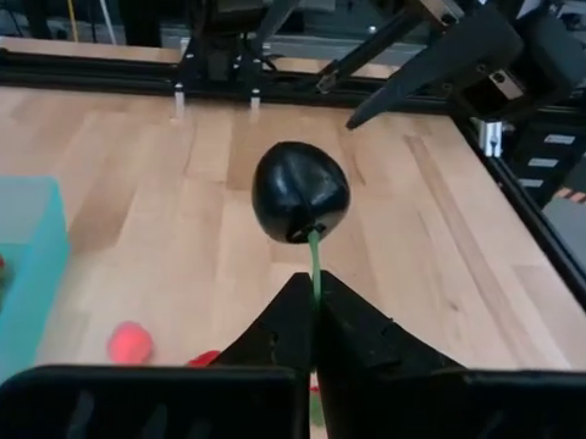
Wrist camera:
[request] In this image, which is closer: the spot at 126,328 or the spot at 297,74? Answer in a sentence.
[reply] Of the spot at 126,328 and the spot at 297,74, the one in front from the camera's view is the spot at 126,328.
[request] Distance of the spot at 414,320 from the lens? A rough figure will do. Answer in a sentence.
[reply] The distance between the lens and the spot at 414,320 is 33 centimeters.
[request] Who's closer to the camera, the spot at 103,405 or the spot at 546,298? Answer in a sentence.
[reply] For the spot at 103,405 versus the spot at 546,298, closer to the camera is the spot at 103,405.
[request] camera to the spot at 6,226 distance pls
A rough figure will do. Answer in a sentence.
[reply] The scene depth at the spot at 6,226 is 33 centimeters.
